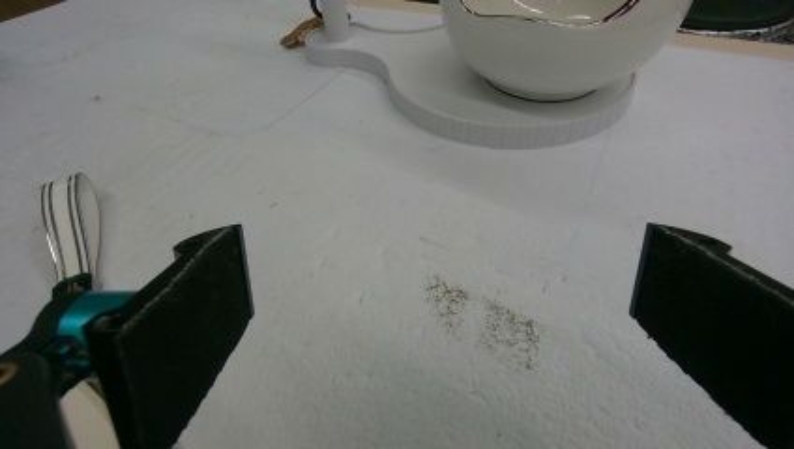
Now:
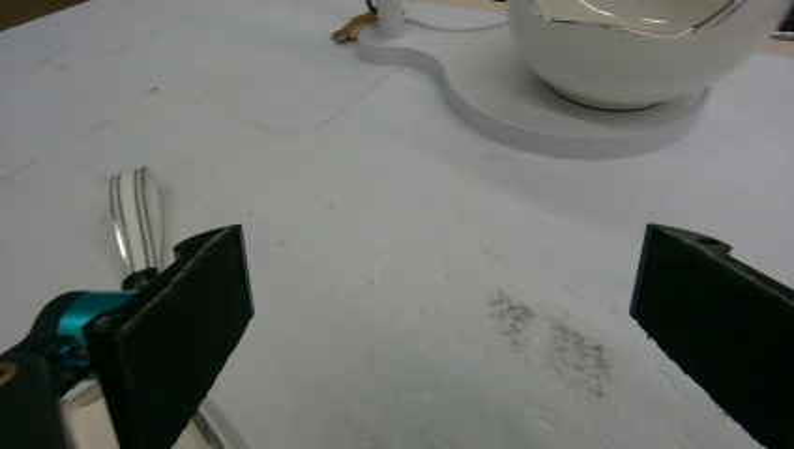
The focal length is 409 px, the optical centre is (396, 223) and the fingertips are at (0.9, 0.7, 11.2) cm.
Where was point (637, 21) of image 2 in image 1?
[564, 17]
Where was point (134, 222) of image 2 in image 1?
[68, 229]
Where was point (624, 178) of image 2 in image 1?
[558, 165]
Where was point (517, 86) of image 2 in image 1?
[458, 83]
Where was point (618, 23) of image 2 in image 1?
[543, 17]
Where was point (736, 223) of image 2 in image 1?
[661, 202]
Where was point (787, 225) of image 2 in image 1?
[705, 202]
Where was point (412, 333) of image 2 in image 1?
[350, 321]
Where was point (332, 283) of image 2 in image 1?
[272, 278]
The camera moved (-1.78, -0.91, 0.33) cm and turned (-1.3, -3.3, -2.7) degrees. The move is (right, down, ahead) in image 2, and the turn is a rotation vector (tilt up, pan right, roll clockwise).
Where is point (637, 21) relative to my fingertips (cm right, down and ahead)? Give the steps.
Match in image 1: (564, 17)
Lens distortion: small
Corrected for the turn = (564, 17) rotated by (1.3, 3.3, 2.7) degrees = (605, 9)
Shift in x = 605 - 637 = -32 px
Pixels from centre = 605 - 396 = 209 px
Depth = (focal length · move right - pixels from centre · move ahead) / shift = (409 · (-1.78) - 209 · 0.33) / (-32) = (-728.02 - 68.97) / (-32) = -796.99 / (-32) = 24.9 cm
Right of the camera ≈ 14.9 cm
Down from the camera ≈ -12.5 cm
Offset = (right, down, depth) - fingertips = (14.9, -12.5, 24.9) - (0.9, 0.7, 11.2) = (14.0, -13.2, 13.7) cm
Between the fingers? no
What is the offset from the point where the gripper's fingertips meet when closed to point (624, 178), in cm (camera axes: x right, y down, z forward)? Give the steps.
Match in image 1: (558, 165)
Lens distortion: small
Corrected for the turn = (558, 165) rotated by (1.3, 3.3, 2.7) degrees = (589, 162)
Shift in x = 589 - 624 = -35 px
Pixels from centre = 589 - 396 = 193 px
Depth = (focal length · move right - pixels from centre · move ahead) / shift = (409 · (-1.78) - 193 · 0.33) / (-35) = (-728.02 - 63.69) / (-35) = -791.71 / (-35) = 22.6 cm
Right of the camera = (x - centre x) · depth / focal length = (624 - 396) · 22.6 / 409 = 12.6 cm
Down from the camera = (y - centre y) · depth / focal length = (178 - 223) · 22.6 / 409 = -2.5 cm
Offset = (right, down, depth) - fingertips = (12.6, -2.5, 22.6) - (0.9, 0.7, 11.2) = (11.7, -3.2, 11.4) cm
Between the fingers? no
